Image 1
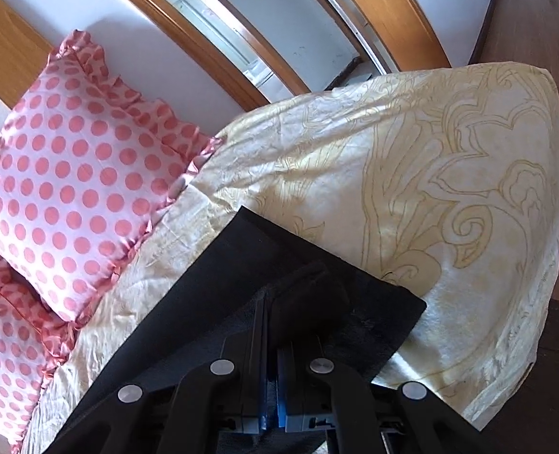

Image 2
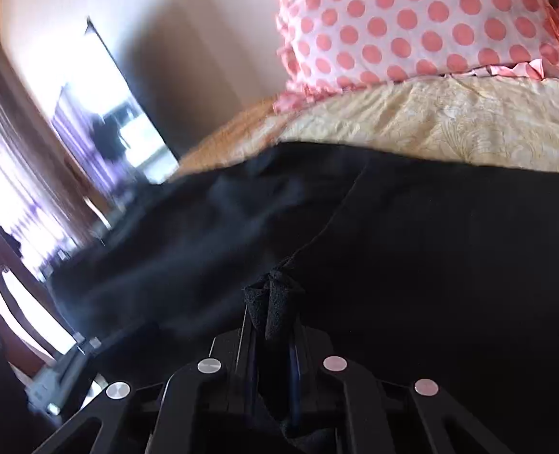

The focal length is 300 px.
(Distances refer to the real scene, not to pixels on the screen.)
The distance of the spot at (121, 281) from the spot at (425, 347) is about 253 millimetres.
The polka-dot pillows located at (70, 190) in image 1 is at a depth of 415 millimetres.
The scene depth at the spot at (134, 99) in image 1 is 542 millimetres.
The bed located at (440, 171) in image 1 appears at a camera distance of 153 millimetres.
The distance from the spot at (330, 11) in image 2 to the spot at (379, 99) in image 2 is 173 millimetres.
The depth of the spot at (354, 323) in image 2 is 139 millimetres.
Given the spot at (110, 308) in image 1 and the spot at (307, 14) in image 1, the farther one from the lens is the spot at (307, 14) in image 1.
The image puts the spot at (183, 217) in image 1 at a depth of 388 millimetres.
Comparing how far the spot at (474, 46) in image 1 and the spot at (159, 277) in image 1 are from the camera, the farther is the spot at (474, 46) in image 1.
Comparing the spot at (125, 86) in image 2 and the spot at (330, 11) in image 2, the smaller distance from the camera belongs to the spot at (330, 11) in image 2.
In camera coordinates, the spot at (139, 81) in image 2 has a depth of 807 millimetres.
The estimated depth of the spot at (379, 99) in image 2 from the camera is 385 millimetres.
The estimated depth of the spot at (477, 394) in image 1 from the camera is 82 millimetres.
